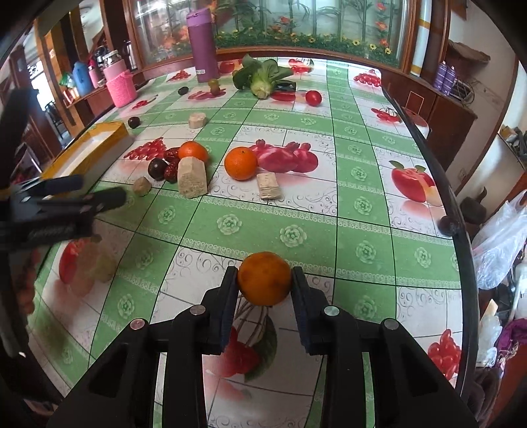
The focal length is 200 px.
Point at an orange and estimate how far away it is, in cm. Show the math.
Location: (264, 274)
Opposite edges: (264, 251), (264, 305)
Apparent size = 305 - 251 = 54 px
Actual size ≈ 3.1 cm
Distance = focal length * actual size / apparent size = 200 * 3.1 / 54 = 11.5 cm
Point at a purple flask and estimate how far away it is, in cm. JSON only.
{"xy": [206, 54], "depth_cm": 37.2}
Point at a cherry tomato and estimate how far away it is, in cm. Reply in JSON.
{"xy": [313, 98], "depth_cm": 30.1}
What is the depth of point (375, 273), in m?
0.148
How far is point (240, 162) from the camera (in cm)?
19.4
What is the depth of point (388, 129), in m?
0.278
